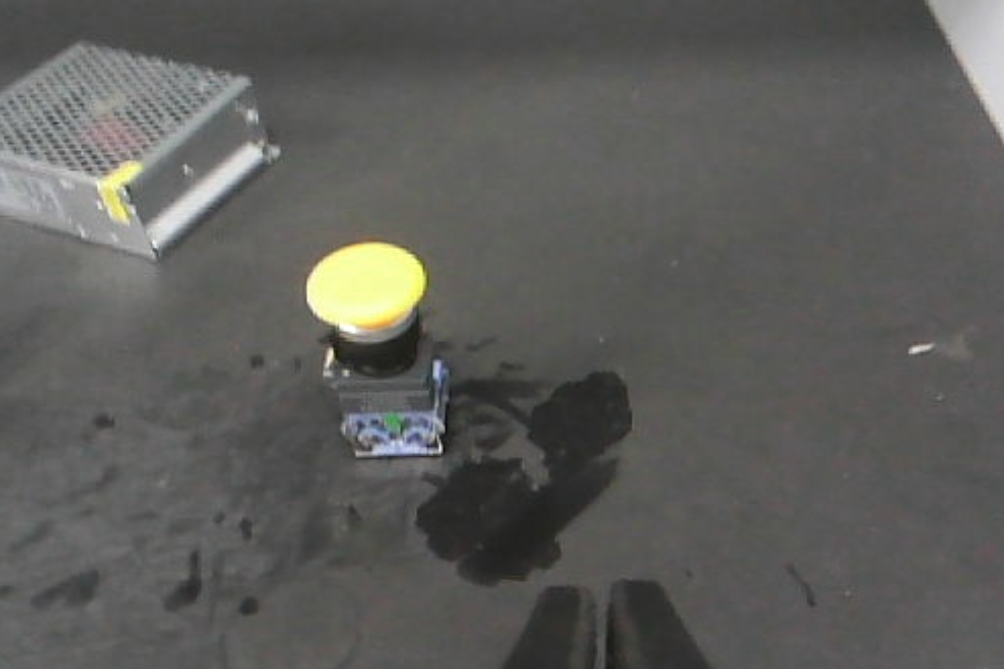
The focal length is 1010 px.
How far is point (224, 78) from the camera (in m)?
0.497
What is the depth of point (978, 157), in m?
0.498
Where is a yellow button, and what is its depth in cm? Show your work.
Position in the image: (366, 285)
Opposite edges: (307, 285), (425, 285)
Size in the image = 425 − 307 = 118 px
Real size ≈ 3.8 cm
Distance from the camera = focal length × real size / size in the image = 1010 × 3.8 / 118 = 32.5 cm
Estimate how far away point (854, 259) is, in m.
0.448
